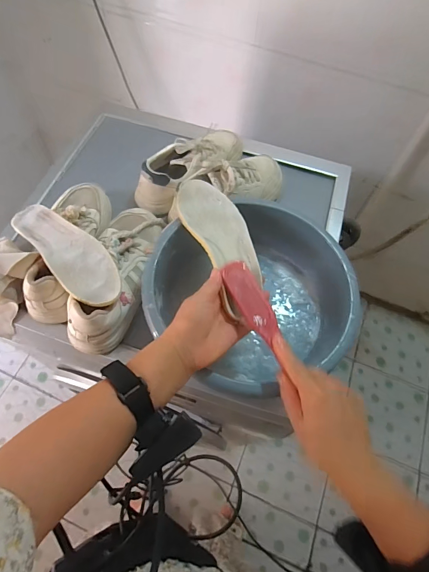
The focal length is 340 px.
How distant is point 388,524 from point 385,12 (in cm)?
92.2

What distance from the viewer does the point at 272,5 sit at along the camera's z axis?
780 mm

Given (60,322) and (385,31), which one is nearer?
(60,322)

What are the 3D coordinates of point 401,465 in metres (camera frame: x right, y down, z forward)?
(0.679, 0.649, 1.281)

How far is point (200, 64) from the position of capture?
1014 mm

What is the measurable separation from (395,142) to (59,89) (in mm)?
1262

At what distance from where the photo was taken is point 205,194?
52.5cm

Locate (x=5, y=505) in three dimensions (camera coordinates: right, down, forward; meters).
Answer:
(-0.153, 0.160, 0.253)

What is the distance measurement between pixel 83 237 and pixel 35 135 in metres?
1.222

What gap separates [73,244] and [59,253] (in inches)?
0.98

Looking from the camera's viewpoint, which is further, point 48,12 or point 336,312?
point 48,12

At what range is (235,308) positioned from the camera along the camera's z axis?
0.422m

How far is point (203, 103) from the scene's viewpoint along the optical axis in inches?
43.02

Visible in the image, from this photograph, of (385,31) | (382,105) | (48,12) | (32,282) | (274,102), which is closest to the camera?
(32,282)

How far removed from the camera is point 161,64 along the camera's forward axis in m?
1.057

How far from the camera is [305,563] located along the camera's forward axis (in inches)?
45.00

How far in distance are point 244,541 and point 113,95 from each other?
1561 mm

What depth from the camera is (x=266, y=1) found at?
774 mm

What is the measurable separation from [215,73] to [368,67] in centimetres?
42.9

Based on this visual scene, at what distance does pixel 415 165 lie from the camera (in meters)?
0.984

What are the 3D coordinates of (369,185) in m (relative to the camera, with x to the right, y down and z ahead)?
(0.487, -0.321, 1.086)

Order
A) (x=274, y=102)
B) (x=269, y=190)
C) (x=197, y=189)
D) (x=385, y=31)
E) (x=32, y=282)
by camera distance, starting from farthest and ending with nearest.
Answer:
1. (x=274, y=102)
2. (x=385, y=31)
3. (x=269, y=190)
4. (x=197, y=189)
5. (x=32, y=282)

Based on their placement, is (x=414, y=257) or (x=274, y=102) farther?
(x=414, y=257)
